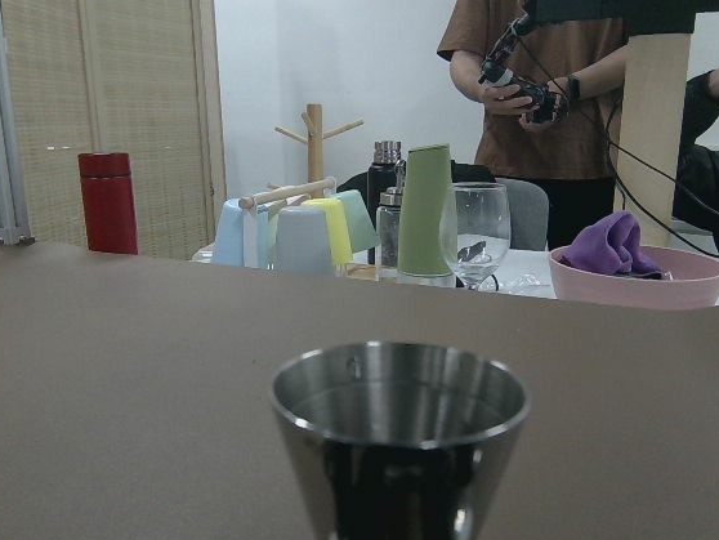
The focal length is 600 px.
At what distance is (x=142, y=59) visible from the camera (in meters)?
1.686

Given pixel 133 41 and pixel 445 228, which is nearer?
pixel 445 228

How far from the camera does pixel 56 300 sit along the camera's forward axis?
21.89 inches

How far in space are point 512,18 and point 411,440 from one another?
1534 millimetres

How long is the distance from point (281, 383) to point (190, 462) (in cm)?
20.3

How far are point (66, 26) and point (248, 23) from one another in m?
1.308

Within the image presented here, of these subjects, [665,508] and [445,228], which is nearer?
[665,508]

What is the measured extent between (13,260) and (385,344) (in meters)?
0.708

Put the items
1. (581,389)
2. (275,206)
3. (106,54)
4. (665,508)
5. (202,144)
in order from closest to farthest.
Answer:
(665,508), (581,389), (275,206), (106,54), (202,144)

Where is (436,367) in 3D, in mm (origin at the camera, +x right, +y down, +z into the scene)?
(17, 21, 130)

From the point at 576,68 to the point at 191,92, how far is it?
1.131 metres

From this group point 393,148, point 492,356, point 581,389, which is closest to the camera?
point 581,389

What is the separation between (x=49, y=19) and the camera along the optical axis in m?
1.401

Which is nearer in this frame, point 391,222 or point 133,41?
point 391,222

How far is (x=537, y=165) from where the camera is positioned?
1490mm

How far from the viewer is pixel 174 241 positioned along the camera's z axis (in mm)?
1868

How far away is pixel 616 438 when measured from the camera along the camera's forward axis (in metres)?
0.312

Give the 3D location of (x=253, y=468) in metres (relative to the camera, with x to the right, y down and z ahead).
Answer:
(-0.051, 0.095, 0.287)

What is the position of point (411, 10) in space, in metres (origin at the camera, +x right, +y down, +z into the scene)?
(0.208, -1.033, 2.390)

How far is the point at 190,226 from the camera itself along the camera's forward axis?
1.926m

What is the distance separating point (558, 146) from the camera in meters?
1.463

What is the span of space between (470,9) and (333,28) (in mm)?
1147

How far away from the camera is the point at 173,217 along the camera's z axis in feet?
6.077
